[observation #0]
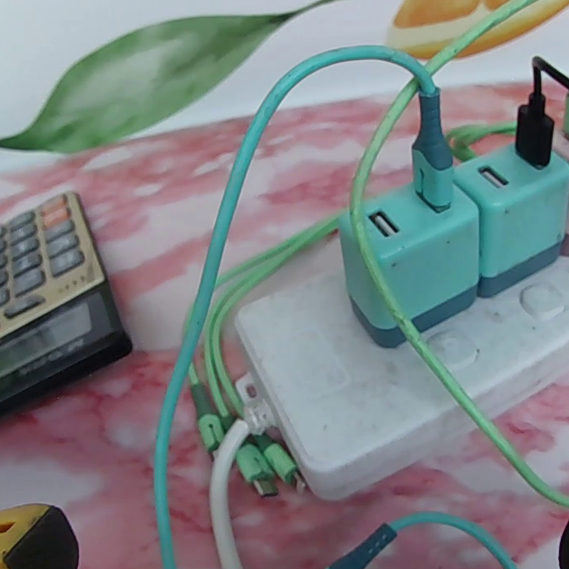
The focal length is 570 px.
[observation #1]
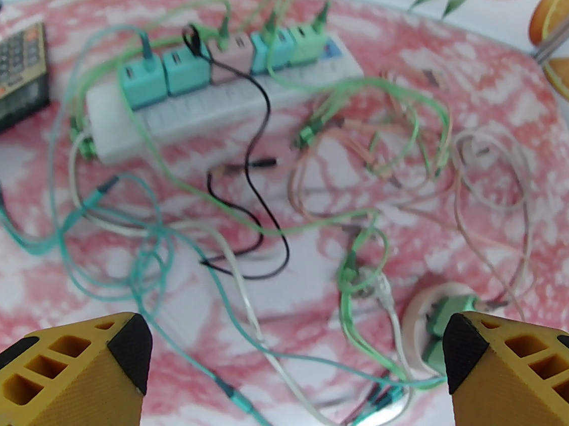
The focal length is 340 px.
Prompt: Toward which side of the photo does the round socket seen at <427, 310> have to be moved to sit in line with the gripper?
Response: left

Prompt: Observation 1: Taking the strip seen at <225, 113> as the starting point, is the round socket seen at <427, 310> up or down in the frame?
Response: down

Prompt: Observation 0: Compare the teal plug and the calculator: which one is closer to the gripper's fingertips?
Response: teal plug

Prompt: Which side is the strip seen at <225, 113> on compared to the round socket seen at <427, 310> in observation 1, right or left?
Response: left

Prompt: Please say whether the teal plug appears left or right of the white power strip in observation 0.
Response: right

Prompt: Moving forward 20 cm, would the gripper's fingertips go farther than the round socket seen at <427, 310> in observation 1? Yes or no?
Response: Yes

